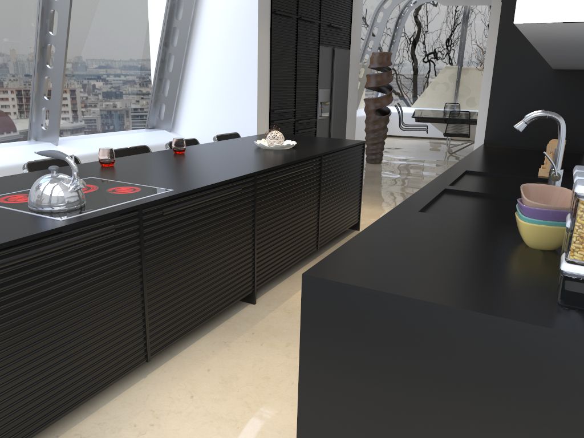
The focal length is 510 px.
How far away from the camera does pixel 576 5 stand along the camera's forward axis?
1.01m

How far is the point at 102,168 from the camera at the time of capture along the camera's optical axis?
2.95 metres

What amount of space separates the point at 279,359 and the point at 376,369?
1.26 metres

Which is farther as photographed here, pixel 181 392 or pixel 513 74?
pixel 513 74

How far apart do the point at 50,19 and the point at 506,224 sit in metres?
4.28

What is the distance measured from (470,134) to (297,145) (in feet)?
21.0

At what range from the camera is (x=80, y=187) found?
207 cm

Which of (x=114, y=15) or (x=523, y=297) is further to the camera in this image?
(x=114, y=15)

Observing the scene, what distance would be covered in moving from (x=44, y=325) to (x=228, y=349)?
106 centimetres

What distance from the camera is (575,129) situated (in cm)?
429

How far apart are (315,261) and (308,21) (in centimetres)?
359

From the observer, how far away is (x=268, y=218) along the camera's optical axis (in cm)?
323

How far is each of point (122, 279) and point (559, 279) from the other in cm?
165

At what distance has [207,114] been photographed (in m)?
5.93

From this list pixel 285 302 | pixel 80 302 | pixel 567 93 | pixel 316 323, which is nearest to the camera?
pixel 316 323

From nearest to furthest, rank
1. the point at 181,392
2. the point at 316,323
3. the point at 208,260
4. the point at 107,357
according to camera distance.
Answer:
the point at 316,323 < the point at 107,357 < the point at 181,392 < the point at 208,260

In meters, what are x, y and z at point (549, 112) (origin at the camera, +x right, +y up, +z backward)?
(1.21, 0.50, -2.38)

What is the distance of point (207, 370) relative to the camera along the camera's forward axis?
249 centimetres

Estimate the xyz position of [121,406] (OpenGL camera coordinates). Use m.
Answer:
(-0.74, -0.82, -2.20)

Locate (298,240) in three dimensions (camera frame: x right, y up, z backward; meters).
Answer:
(0.05, -0.15, -3.66)

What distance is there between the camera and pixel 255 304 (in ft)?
10.5

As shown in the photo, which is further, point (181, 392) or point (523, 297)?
point (181, 392)

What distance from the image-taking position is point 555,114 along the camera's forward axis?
237 centimetres
